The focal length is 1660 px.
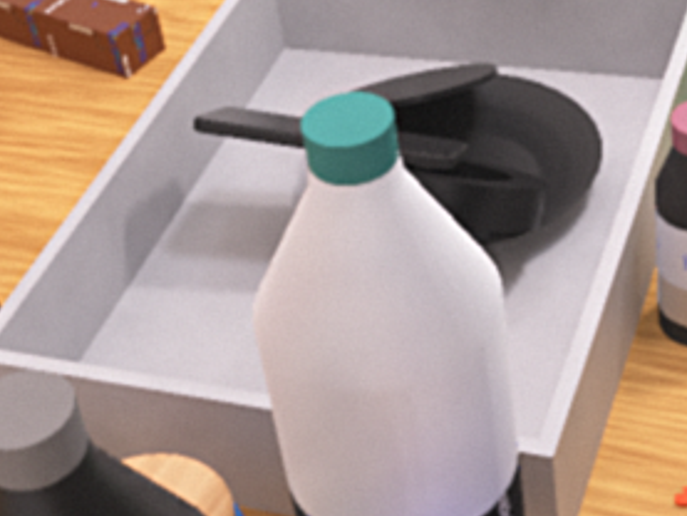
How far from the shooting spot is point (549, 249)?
94.3 cm

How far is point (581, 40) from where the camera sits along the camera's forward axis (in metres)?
1.06

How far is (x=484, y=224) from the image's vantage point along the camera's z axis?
2.853ft

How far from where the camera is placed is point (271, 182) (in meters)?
1.03

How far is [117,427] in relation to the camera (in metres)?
0.82

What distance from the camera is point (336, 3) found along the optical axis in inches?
43.39

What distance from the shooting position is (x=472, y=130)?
3.386 feet
